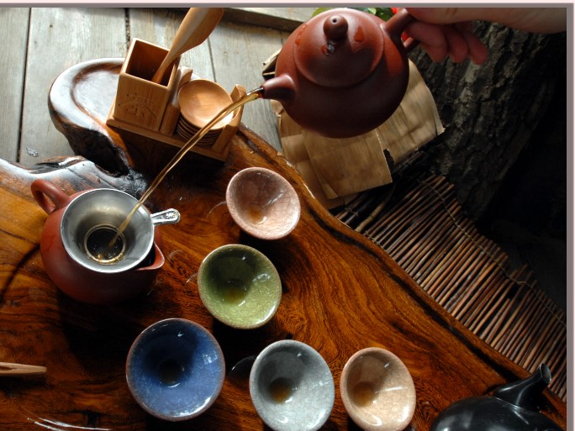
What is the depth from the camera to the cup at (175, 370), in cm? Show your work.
Opposite edges: (175, 318), (175, 421)
Physical size parallel to the image plane ≈ 8.7 cm
Size in the image = 421 − 318 = 103 px
Focal length ≈ 470 px
Depth = focal length × physical size ÷ size in the image = 470 × 8.7 ÷ 103 = 39.7 cm
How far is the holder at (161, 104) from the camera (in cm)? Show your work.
Opposite edges: (117, 81), (241, 115)
Physical size parallel to the image plane ≈ 13.4 cm
Size in the image = √((241 − 117)² + (115 − 81)²) = 129 px
Depth = focal length × physical size ÷ size in the image = 470 × 13.4 ÷ 129 = 48.8 cm
